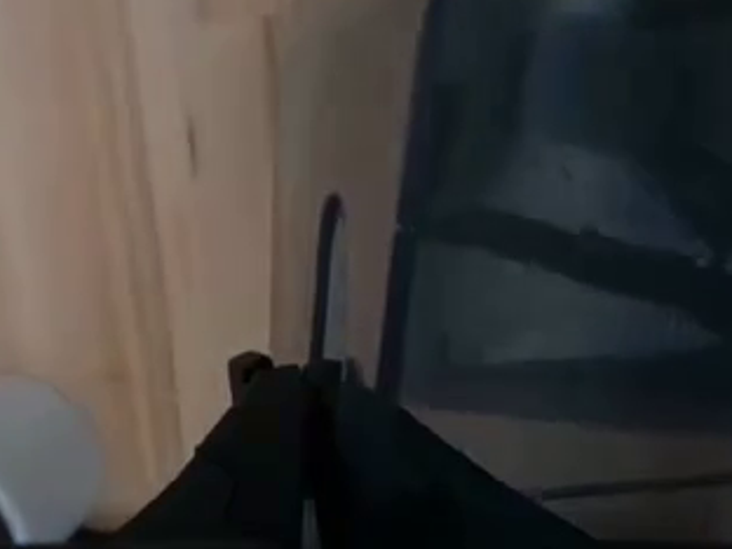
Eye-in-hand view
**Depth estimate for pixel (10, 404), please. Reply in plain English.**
Pixel (10, 404) is at a depth of 35 cm.

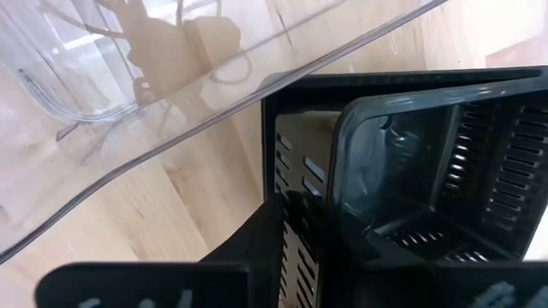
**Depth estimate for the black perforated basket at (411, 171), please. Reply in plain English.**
The black perforated basket at (411, 171) is at a depth of 21 cm.

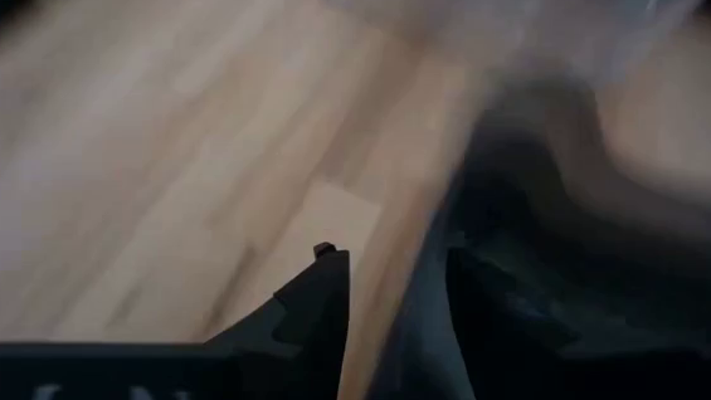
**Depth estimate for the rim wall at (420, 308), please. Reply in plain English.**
The rim wall at (420, 308) is at a depth of 19 cm.

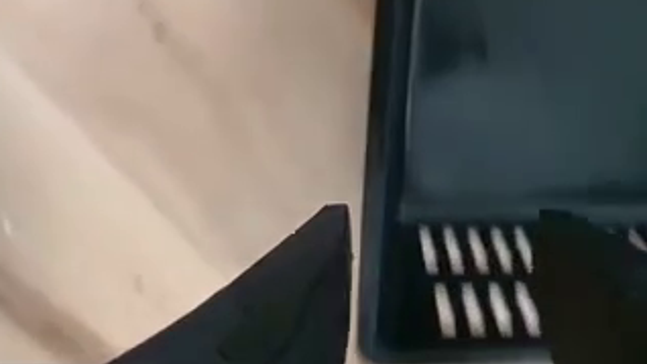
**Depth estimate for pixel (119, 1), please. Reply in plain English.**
Pixel (119, 1) is at a depth of 18 cm.

